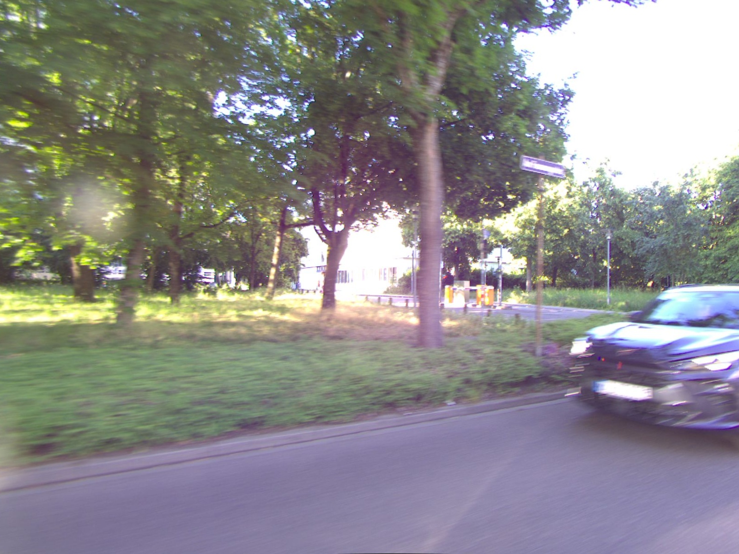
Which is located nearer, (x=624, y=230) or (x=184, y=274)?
(x=624, y=230)

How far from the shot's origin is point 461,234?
38660mm

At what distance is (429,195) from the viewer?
6892 millimetres

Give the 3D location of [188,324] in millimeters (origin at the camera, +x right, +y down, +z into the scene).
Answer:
(-4348, 1103, 11251)

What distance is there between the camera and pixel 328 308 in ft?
46.4

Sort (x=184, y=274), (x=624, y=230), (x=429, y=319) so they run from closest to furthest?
(x=429, y=319), (x=624, y=230), (x=184, y=274)

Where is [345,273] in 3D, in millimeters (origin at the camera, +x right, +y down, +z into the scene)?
(-3467, -538, 66382)

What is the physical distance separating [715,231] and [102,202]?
35217mm

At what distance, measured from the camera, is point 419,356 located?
255 inches

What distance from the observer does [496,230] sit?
1308 inches

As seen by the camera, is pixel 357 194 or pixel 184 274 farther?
pixel 184 274

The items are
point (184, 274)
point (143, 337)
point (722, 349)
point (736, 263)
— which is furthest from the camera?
point (184, 274)

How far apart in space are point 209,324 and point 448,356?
7447mm

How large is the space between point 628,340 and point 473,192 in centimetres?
1366

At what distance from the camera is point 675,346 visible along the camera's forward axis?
14.7ft

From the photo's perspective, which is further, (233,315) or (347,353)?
(233,315)

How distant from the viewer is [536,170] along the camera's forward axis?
689 cm

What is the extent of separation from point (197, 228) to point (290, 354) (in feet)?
40.8

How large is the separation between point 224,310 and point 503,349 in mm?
10563

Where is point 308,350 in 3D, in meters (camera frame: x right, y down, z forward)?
(-0.85, 1.00, 6.48)

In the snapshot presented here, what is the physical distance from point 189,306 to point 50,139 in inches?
344

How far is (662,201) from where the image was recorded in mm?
23702

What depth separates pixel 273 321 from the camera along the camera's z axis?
12.2 metres
